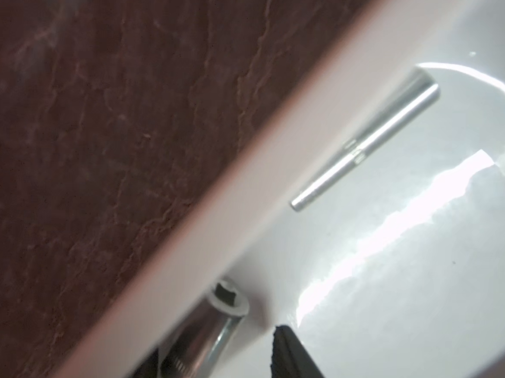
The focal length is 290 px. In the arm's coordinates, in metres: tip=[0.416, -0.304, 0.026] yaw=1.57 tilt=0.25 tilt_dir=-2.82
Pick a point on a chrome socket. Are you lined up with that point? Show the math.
Chrome socket: at (202, 350)
Going straight down, the gripper lands at: (214, 341)
Error right in the image: about -0.003 m
Error up in the image: about 0.003 m
Image right, in the arm's axes = (cos(yaw), sin(yaw)) = (cos(1.57), sin(1.57)) = (0.001, 1.000)
Image up, in the arm's axes = (-sin(yaw), cos(yaw)) = (-1.000, 0.001)
Move = error right * image right + error up * image up = -0.003 * (0.001, 1.000) + 0.003 * (-1.000, 0.001) = (-0.003, -0.003) m
Target = tip + move = (0.416, -0.304) + (-0.003, -0.003) = (0.413, -0.307) m
Distance to move = sqrt((-0.003)^2 + (-0.003)^2) = 0.004 m
Lined up (within 0.02 m)? 0.004 < 0.02, so yes
